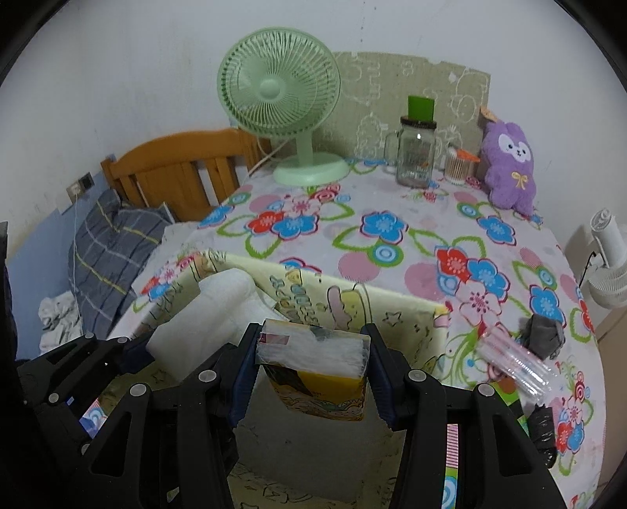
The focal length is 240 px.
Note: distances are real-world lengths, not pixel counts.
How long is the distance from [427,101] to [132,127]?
103.2 cm

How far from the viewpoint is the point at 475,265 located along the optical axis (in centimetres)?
28.2

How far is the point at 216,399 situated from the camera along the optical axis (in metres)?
0.069

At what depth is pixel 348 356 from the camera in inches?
3.55

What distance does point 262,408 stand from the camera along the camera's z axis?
0.181 metres

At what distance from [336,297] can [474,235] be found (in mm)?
305

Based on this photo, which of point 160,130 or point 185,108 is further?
point 160,130

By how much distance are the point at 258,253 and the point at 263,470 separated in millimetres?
273

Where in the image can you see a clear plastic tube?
[517,360]

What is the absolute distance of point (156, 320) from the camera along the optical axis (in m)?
0.154

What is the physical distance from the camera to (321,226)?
0.372 meters

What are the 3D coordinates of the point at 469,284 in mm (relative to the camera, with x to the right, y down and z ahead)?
(202, 20, 261)

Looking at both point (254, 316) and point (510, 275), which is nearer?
point (254, 316)

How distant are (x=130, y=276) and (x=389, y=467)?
86.0cm

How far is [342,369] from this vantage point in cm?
8.6

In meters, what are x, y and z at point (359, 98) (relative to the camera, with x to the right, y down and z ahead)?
(0.114, -0.402, 0.459)

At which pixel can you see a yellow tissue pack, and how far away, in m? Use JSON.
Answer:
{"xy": [314, 368], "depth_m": 0.088}

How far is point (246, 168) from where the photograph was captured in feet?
2.228

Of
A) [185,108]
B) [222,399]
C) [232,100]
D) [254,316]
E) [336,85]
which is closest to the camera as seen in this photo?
[222,399]
